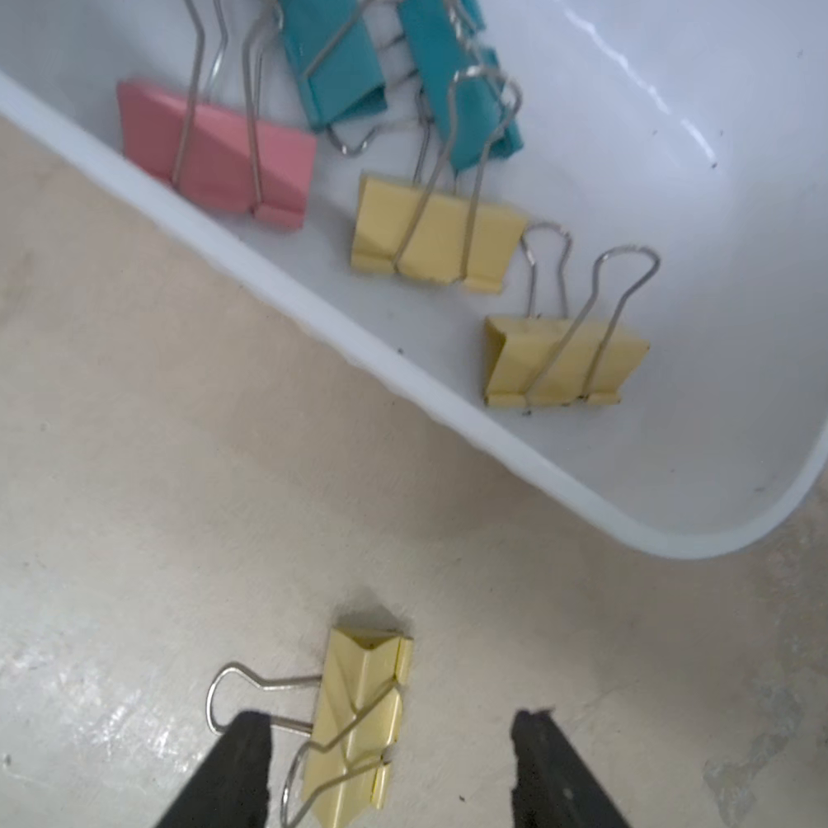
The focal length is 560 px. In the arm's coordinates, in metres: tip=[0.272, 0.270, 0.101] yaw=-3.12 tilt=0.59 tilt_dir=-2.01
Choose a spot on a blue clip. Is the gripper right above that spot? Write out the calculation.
Blue clip: pixel (345, 85)
Where the gripper would land: (318, 614)
Error right in the picture ≈ 0.002 m
Error up in the picture ≈ 0.153 m
Picture right, in the arm's axes = (cos(yaw), sin(yaw)) = (cos(-3.12), sin(-3.12)) = (-1.000, -0.022)
Picture up, in the arm's axes = (-sin(yaw), cos(yaw)) = (0.022, -1.000)
Move = error right × picture right + error up × picture up = 0.002 × (-1.000, -0.022) + 0.153 × (0.022, -1.000) = (0.001, -0.153) m
New position = tip + move = (0.272, 0.270) + (0.001, -0.153) = (0.273, 0.117) m
Distance to move = √(0.001² + (-0.153)²) = 0.153 m
Lined up (within 0.02 m)? 0.153 ≥ 0.02, so no
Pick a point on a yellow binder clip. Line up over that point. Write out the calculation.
Yellow binder clip: pixel (565, 360)
Where the gripper would land: (318, 614)
Error right in the picture ≈ 0.076 m
Error up in the picture ≈ 0.078 m
Picture right, in the arm's axes = (cos(yaw), sin(yaw)) = (cos(-3.12), sin(-3.12)) = (-1.000, -0.022)
Picture up, in the arm's axes = (-sin(yaw), cos(yaw)) = (0.022, -1.000)
Move = error right × picture right + error up × picture up = 0.076 × (-1.000, -0.022) + 0.078 × (0.022, -1.000) = (-0.074, -0.080) m
New position = tip + move = (0.272, 0.270) + (-0.074, -0.080) = (0.198, 0.190) m
Distance to move = √((-0.074)² + (-0.080)²) = 0.109 m
Already lined up (within 0.02 m)? 0.109 ≥ 0.02, so no
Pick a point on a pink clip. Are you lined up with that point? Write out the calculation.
Pink clip: pixel (214, 181)
Where the gripper would land: (318, 614)
Error right in the picture ≈ -0.035 m
Error up in the picture ≈ 0.121 m
Picture right, in the arm's axes = (cos(yaw), sin(yaw)) = (cos(-3.12), sin(-3.12)) = (-1.000, -0.022)
Picture up, in the arm's axes = (-sin(yaw), cos(yaw)) = (0.022, -1.000)
Move = error right × picture right + error up × picture up = -0.035 × (-1.000, -0.022) + 0.121 × (0.022, -1.000) = (0.038, -0.120) m
New position = tip + move = (0.272, 0.270) + (0.038, -0.120) = (0.310, 0.150) m
Distance to move = √(0.038² + (-0.120)²) = 0.126 m
Lined up (within 0.02 m)? 0.126 ≥ 0.02, so no
